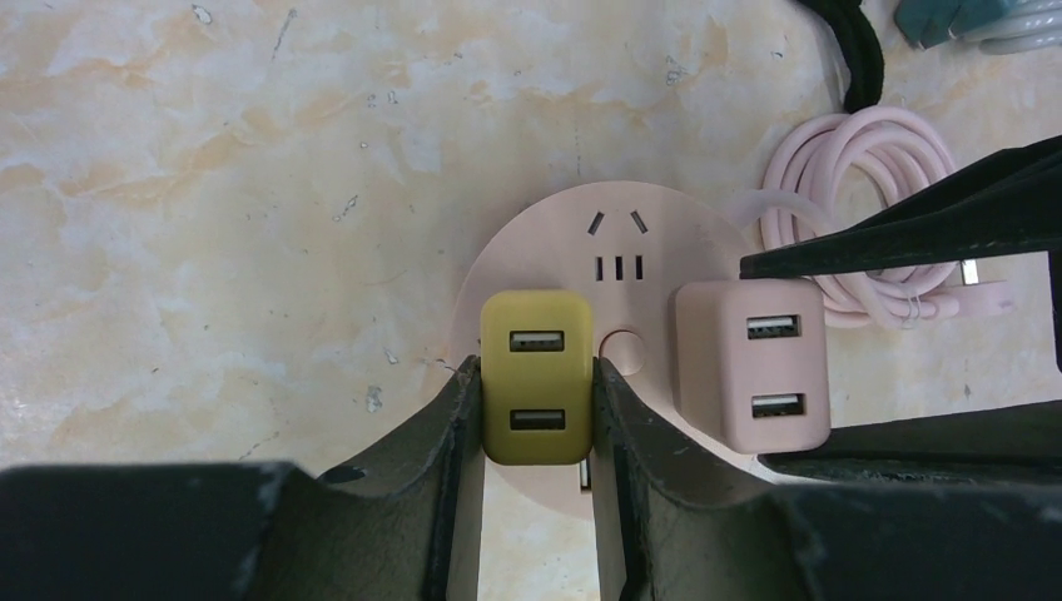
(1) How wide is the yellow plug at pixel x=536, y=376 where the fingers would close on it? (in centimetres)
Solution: 2.5 cm
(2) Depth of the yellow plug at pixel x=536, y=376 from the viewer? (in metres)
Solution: 0.122 m
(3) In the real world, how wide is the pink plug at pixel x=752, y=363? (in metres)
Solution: 0.037 m
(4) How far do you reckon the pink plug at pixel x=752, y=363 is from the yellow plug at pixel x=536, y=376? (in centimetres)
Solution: 4.9 cm
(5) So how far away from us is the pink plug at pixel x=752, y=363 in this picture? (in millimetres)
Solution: 122 mm
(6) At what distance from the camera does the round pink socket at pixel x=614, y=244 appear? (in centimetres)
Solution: 16.6 cm
